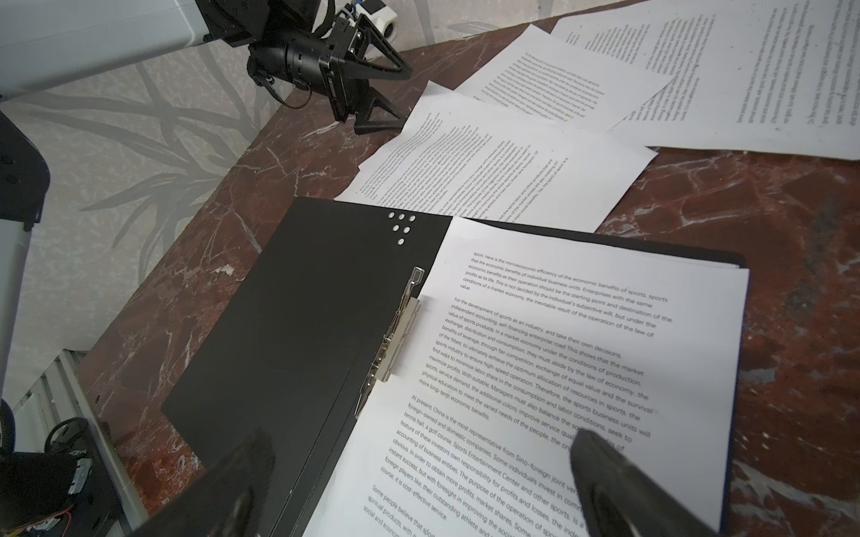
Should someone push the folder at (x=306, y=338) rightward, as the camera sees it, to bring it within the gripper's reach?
yes
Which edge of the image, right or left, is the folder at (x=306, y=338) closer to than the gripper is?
left
